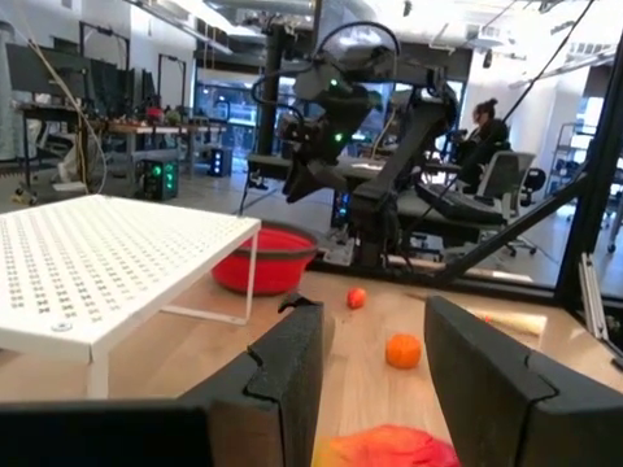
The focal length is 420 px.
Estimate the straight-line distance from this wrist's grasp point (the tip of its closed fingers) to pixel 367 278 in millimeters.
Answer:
668

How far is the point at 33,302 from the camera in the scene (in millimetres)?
248

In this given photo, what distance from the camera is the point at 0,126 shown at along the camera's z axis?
495.4 centimetres

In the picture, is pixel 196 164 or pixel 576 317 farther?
pixel 196 164

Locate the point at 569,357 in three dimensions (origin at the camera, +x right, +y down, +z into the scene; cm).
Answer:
(35.1, 16.9, 54.9)

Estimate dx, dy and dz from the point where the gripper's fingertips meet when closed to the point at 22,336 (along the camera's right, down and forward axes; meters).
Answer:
(-0.161, 0.032, 0.108)

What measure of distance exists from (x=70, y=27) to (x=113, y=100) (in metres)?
1.220

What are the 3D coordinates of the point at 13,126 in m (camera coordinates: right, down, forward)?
(-3.406, -1.226, 4.964)

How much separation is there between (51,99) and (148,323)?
15.292ft

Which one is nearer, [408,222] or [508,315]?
[508,315]

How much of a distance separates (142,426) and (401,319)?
60.0cm

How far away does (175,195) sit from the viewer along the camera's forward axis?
499.1cm

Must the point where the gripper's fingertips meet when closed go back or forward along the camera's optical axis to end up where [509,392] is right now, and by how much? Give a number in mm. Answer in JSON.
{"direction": "back", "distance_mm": 46}

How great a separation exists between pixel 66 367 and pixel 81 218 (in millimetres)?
146

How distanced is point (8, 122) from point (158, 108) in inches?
66.11

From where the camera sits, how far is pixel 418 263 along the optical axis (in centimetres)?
82.4

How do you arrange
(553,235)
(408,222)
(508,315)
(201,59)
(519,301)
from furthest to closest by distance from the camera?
1. (201,59)
2. (553,235)
3. (408,222)
4. (519,301)
5. (508,315)

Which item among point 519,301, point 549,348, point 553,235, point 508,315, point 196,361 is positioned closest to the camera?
point 196,361

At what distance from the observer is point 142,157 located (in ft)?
15.789

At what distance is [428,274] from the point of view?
2.478ft

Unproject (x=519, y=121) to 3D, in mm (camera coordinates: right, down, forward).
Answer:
(2318, -1248, 4548)

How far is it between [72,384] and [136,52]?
18.773 ft

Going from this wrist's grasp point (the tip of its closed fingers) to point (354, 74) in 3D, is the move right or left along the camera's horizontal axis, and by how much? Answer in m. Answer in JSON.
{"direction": "right", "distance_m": 0.048}

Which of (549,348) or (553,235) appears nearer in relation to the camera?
(549,348)

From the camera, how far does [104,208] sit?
0.482 m

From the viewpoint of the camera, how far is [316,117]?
67.0 centimetres

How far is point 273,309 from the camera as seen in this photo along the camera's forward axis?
59.3 cm
